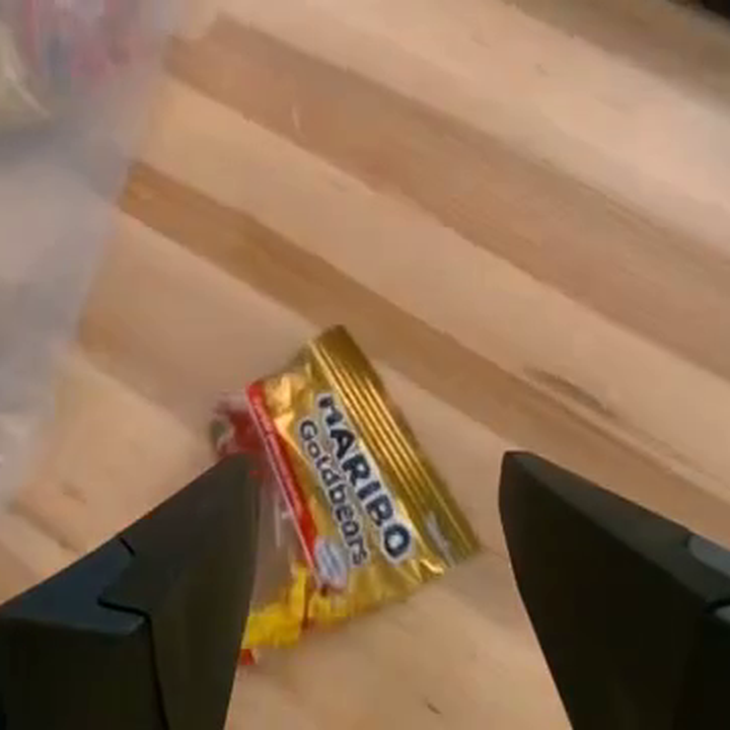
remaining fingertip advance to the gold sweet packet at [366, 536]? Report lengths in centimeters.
5 cm
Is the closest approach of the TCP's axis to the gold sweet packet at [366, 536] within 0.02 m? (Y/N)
N
